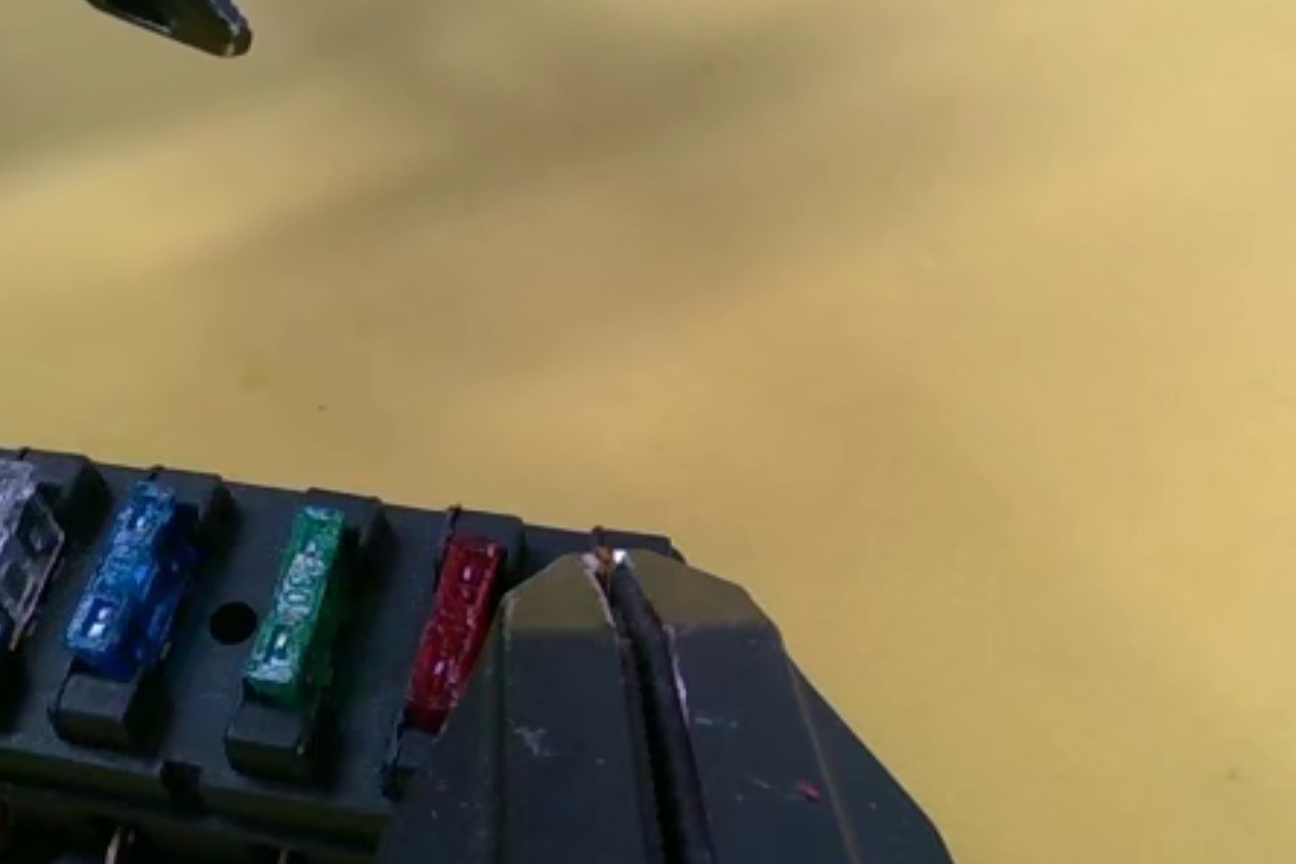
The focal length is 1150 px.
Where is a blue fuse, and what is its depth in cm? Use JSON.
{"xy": [124, 617], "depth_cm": 11.7}
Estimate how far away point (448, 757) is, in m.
0.068
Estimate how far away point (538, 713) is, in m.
0.068
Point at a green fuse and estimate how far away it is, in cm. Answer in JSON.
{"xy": [290, 652], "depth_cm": 11.5}
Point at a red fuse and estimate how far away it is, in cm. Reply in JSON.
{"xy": [474, 558], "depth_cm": 12.0}
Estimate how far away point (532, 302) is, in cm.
17.4
